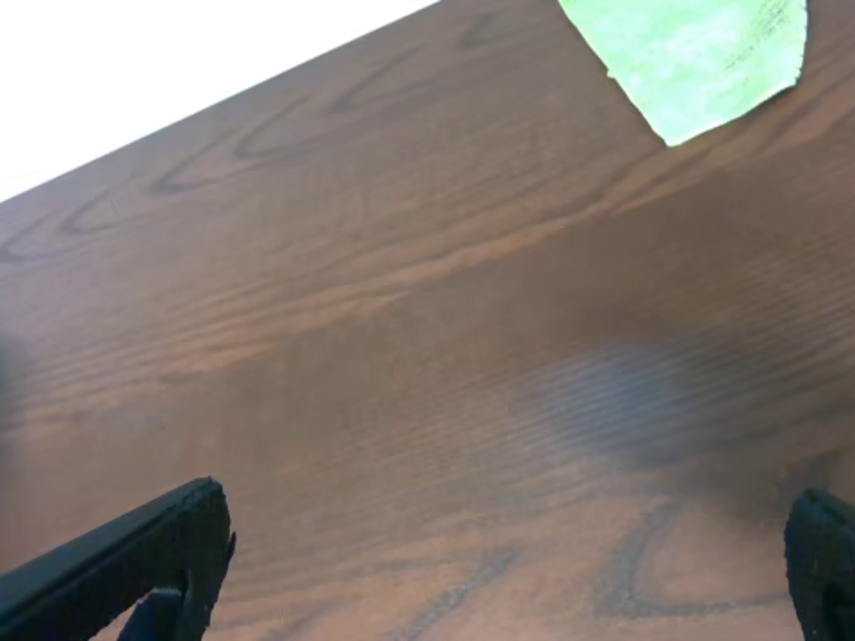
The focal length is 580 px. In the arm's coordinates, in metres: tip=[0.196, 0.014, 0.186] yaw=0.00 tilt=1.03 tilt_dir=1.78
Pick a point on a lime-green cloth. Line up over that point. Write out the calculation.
Lime-green cloth: at (699, 56)
Going straight down, the gripper lands at: (650, 627)
Gap right in the image ≈ 0.080 m
Gap up in the image ≈ 0.359 m
Image right, in the arm's axes = (cos(yaw), sin(yaw)) = (cos(0.00), sin(0.00)) = (1.000, 0.000)
Image up, in the arm's axes = (-sin(yaw), cos(yaw)) = (0.000, 1.000)
Move = gap right * image right + gap up * image up = 0.080 * (1.000, 0.000) + 0.359 * (0.000, 1.000) = (0.080, 0.359) m
Target = tip + move = (0.196, 0.014) + (0.080, 0.359) = (0.276, 0.373) m
Distance to move = sqrt(0.080^2 + 0.359^2) = 0.368 m
Lined up already (within 0.02 m)? 0.368 >= 0.02, so no
